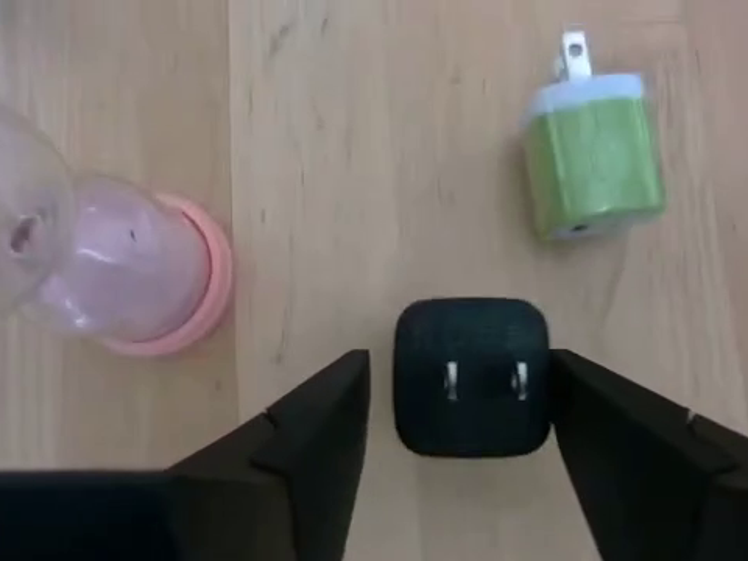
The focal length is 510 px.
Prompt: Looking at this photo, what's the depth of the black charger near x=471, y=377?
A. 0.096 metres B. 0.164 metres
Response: A

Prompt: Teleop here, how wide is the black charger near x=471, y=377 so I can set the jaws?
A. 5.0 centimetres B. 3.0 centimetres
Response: B

